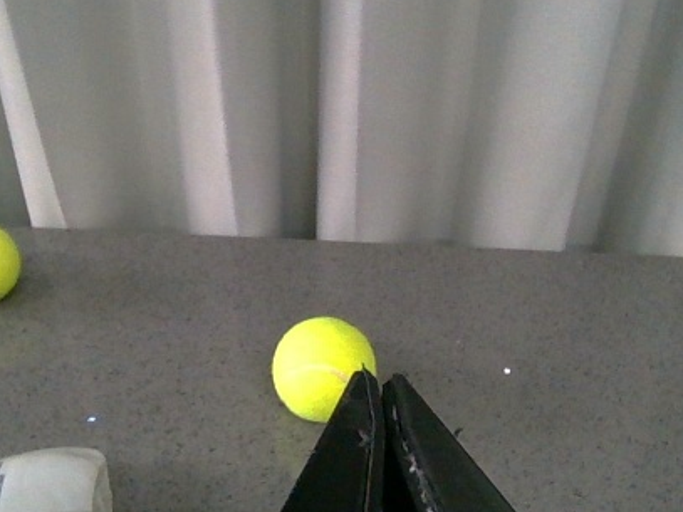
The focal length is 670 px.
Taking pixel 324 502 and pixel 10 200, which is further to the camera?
pixel 10 200

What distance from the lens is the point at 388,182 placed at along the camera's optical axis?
61.1 cm

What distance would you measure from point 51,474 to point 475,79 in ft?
1.46

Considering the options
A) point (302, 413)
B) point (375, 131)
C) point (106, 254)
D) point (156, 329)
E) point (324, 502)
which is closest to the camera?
point (324, 502)

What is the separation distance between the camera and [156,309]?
1.790ft

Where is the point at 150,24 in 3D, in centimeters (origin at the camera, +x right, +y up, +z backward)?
(-16.1, 19.4, -54.8)

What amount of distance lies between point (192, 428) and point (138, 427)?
36 millimetres

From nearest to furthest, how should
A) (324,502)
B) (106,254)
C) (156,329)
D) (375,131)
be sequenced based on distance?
(324,502) → (156,329) → (375,131) → (106,254)

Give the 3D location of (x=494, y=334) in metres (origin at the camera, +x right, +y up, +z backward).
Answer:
(0.120, -0.062, -0.537)

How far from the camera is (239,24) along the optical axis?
0.52 metres

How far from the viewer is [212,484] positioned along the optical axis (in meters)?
0.40

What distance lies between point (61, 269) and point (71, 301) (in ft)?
0.17

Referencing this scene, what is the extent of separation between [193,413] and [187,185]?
26.0cm

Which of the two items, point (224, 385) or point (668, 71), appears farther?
point (668, 71)

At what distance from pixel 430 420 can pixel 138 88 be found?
56.3 cm

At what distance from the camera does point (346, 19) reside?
0.52 m

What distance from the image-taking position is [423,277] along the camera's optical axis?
60.4cm

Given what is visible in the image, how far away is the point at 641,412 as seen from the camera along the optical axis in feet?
1.55

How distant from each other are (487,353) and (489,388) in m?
0.04

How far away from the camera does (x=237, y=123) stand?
0.57 metres

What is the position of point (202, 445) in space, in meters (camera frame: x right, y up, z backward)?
(-0.089, -0.122, -0.426)

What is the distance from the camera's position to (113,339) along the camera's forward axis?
1.681ft

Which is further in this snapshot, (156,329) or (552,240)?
(552,240)
